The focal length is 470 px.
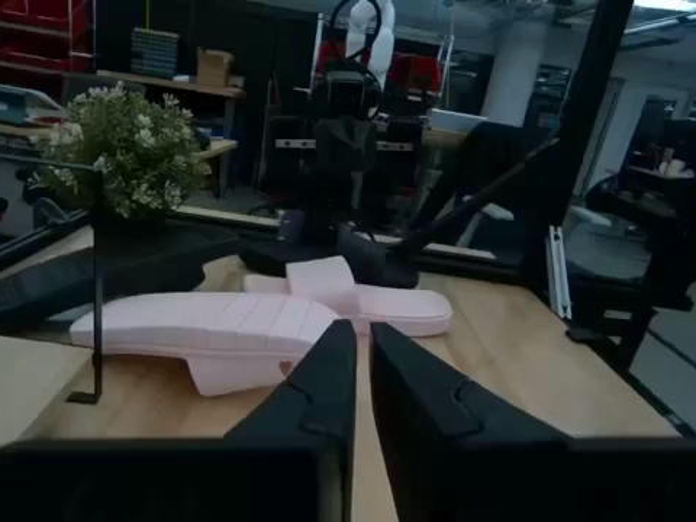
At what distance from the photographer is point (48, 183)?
493mm

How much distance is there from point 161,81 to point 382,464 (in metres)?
4.991

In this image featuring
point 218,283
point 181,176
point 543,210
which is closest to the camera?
point 181,176

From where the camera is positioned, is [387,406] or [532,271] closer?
[387,406]

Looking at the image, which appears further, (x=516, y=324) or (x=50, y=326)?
(x=516, y=324)

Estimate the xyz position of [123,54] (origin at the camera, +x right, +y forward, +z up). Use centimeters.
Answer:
(-224.9, 456.5, 207.5)

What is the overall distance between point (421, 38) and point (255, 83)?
5.806ft

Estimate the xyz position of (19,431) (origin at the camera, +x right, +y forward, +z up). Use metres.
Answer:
(-0.188, 0.254, -0.098)

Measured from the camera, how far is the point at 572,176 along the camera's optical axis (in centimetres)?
74.4

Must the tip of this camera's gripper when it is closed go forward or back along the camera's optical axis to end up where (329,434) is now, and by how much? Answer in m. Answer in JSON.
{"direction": "back", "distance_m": 0.052}

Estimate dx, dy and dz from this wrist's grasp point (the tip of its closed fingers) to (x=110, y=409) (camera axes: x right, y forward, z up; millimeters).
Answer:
(-186, 238, -94)

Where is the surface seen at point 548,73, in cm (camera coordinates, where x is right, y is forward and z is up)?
(213.0, 512.1, 199.9)

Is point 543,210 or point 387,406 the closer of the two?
point 387,406

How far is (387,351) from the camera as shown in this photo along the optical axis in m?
0.087

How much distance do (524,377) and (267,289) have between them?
11.72 inches

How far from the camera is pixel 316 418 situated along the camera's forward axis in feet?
0.204

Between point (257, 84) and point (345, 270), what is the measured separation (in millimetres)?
4737

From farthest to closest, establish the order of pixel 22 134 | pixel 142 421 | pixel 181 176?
1. pixel 22 134
2. pixel 181 176
3. pixel 142 421

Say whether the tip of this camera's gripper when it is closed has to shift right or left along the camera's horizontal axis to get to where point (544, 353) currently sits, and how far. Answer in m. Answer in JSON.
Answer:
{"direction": "right", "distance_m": 0.232}

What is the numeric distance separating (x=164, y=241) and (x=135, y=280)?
60 millimetres

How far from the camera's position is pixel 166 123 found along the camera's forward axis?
513 mm

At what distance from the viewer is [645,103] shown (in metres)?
5.070

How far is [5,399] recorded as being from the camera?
10.80 inches

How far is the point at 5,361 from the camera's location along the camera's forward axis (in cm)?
30.8

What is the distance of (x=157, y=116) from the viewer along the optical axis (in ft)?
1.684

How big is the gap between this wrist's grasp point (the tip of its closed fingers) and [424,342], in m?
0.448

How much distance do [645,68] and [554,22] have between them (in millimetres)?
1046
